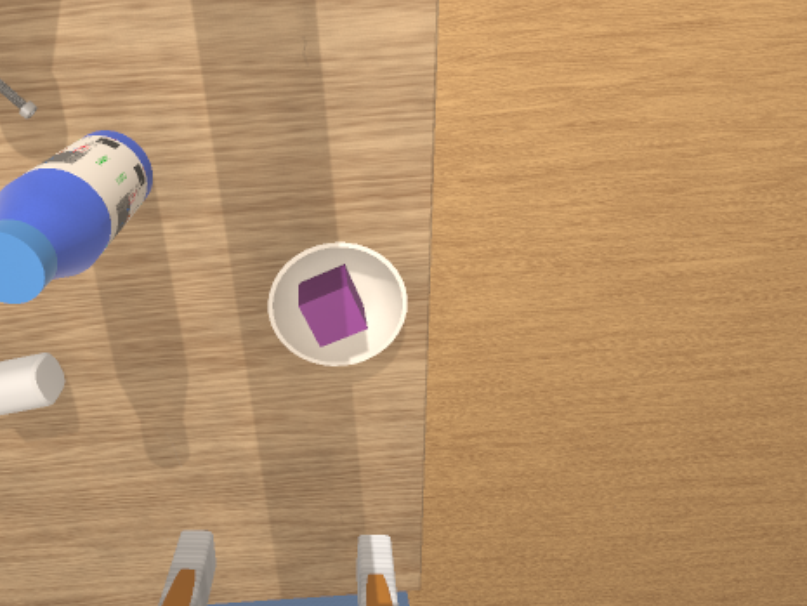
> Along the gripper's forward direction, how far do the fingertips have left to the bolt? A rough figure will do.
227 mm ahead.
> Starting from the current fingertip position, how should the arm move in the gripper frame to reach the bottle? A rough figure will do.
101 mm to the left, 51 mm up and 124 mm forward, relative to the hand.
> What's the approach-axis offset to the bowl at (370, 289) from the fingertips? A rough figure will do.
244 mm from the fingertips.
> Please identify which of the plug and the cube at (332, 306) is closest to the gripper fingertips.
Closest is the cube.
